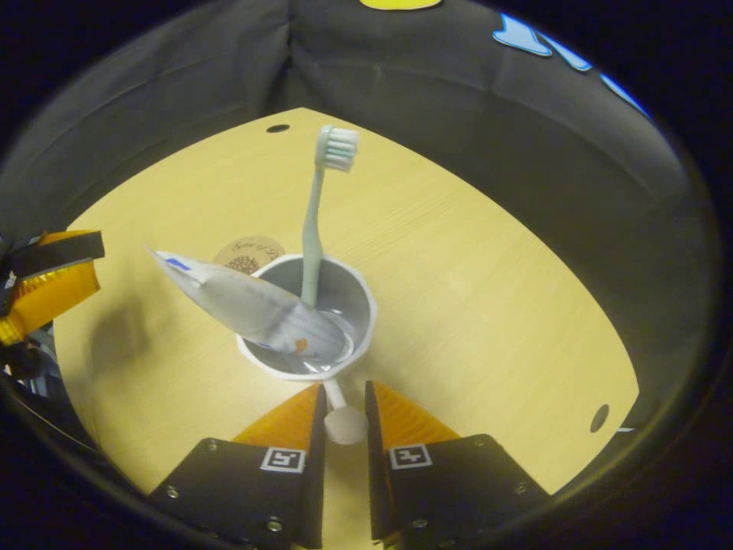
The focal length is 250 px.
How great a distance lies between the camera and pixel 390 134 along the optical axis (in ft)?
1.907

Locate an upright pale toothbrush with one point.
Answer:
(314, 229)

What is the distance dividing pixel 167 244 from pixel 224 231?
0.094m

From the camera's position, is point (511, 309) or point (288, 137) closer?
point (511, 309)

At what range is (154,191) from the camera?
12.84 inches

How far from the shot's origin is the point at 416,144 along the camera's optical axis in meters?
0.531

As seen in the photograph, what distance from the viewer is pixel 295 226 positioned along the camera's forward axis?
275 millimetres

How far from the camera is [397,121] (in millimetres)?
536

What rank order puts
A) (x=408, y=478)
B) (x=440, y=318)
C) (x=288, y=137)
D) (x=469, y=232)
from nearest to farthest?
1. (x=408, y=478)
2. (x=440, y=318)
3. (x=469, y=232)
4. (x=288, y=137)

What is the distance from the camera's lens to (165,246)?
0.845ft

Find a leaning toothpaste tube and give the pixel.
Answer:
[251,305]

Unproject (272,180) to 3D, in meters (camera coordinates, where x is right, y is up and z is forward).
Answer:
(-0.132, 0.162, 0.330)

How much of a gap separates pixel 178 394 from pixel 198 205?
295 millimetres

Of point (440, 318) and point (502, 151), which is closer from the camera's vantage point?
point (440, 318)

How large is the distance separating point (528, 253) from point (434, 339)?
19.1cm

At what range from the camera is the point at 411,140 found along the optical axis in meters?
0.534

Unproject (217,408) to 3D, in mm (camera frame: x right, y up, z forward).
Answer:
(-125, -127, 157)

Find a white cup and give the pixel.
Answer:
(354, 302)

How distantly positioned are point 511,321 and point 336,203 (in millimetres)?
249

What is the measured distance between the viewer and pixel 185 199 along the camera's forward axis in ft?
1.018

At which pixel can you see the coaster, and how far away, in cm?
(249, 253), 24.6 cm
